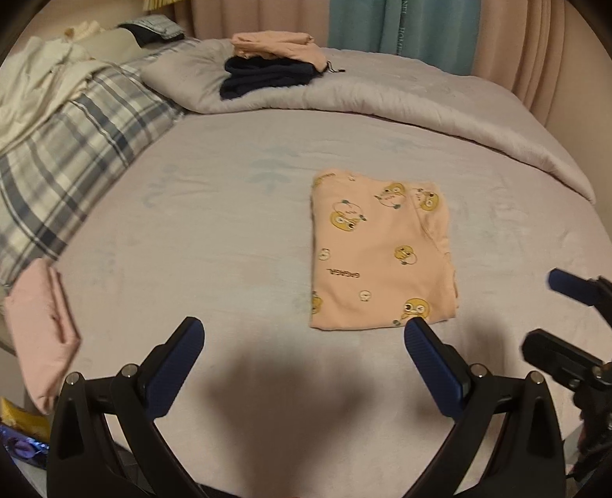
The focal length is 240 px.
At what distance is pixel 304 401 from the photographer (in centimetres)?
17.9

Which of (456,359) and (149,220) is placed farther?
(149,220)

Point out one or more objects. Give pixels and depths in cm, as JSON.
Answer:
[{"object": "folded peach garment", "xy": [381, 257], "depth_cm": 26.2}]

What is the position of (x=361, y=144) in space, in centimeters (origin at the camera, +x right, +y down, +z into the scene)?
(10.6, -20.2, 42.9)

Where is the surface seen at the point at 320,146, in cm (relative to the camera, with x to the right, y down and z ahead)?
(2.8, -19.1, 42.1)

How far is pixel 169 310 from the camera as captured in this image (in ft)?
0.752

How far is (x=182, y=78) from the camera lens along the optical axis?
461mm

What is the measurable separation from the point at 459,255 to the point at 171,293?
0.351 m

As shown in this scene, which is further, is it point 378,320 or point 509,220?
point 509,220

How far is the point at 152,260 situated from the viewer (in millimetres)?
268

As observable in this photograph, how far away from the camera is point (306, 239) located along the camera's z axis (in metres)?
0.290

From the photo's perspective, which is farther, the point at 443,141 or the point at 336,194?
the point at 443,141

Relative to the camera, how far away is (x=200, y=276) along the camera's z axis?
257mm

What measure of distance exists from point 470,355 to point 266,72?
63.1cm

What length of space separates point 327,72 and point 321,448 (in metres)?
0.782

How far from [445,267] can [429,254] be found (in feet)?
0.085

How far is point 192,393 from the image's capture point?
0.179 metres

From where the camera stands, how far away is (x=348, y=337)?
21.4 centimetres
